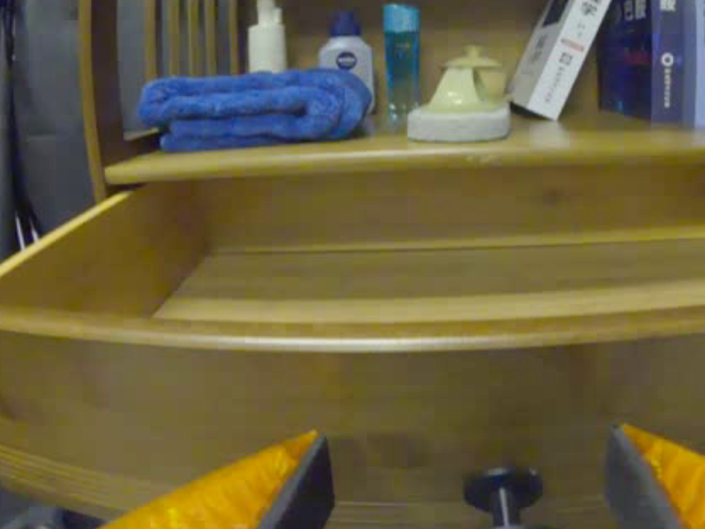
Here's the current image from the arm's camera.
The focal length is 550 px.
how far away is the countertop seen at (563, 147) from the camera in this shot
The depth is 0.345 meters.

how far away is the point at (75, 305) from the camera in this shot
The depth is 0.297 meters.

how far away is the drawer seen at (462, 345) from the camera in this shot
The depth is 0.140 meters.

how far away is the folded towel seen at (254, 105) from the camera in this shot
The depth is 0.399 meters.

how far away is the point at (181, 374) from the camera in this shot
The depth is 0.160 meters.

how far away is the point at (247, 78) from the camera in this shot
The depth is 0.421 meters.

